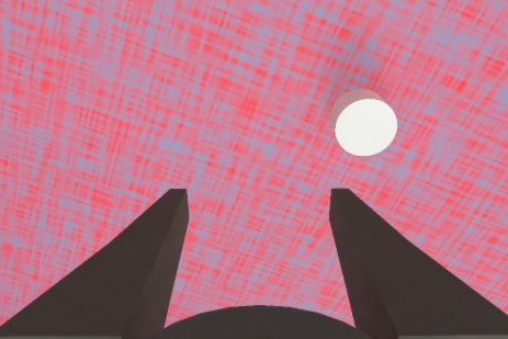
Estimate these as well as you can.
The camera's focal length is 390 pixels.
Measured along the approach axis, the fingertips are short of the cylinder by 5.9 cm.
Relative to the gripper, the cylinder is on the right.
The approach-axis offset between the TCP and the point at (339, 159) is 8.0 cm.
